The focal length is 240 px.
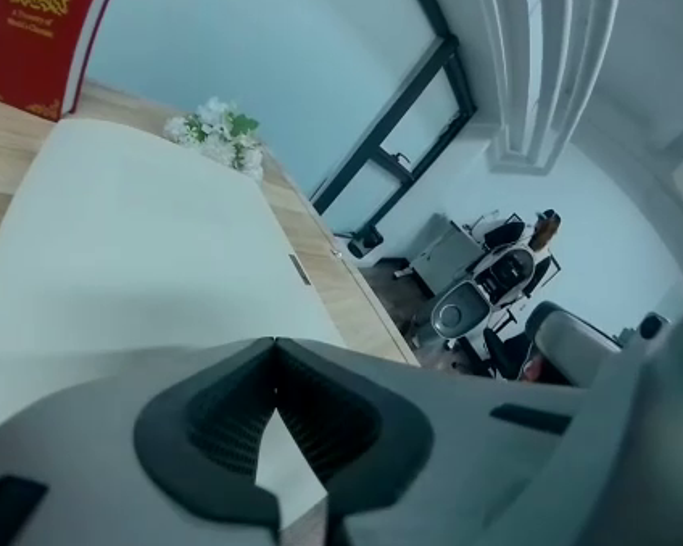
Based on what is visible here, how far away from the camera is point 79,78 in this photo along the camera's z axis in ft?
0.431

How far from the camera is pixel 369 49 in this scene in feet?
2.994

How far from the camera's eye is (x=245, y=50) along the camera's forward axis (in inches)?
24.33

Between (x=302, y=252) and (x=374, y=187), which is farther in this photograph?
(x=374, y=187)

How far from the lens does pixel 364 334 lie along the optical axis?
360mm

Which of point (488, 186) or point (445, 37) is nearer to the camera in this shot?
point (445, 37)

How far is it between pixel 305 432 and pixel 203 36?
1.031 meters

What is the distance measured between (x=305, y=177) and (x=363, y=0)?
1003 mm

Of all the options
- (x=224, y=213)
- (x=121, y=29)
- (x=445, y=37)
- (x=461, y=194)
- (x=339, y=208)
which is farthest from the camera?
(x=461, y=194)

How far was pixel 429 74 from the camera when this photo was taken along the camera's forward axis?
1185mm

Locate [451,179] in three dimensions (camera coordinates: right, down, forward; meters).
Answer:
(0.997, -0.769, 2.049)

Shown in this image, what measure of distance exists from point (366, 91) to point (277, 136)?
22.25 inches

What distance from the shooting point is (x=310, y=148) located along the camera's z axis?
1.248 m

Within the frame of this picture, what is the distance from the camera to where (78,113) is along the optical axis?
0.554 ft

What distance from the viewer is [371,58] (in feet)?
3.169

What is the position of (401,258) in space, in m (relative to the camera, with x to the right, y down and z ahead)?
(0.766, -0.171, 3.185)

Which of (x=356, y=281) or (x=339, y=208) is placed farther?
(x=339, y=208)

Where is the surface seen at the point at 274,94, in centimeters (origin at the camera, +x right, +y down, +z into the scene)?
(-25.4, -77.1, 84.8)

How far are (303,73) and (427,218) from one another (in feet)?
6.699

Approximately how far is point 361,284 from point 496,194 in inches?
112.35

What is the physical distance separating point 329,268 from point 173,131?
329 millimetres

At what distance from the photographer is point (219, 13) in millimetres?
455

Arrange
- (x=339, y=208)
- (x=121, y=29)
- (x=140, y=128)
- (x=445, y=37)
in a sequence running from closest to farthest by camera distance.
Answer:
1. (x=140, y=128)
2. (x=121, y=29)
3. (x=445, y=37)
4. (x=339, y=208)
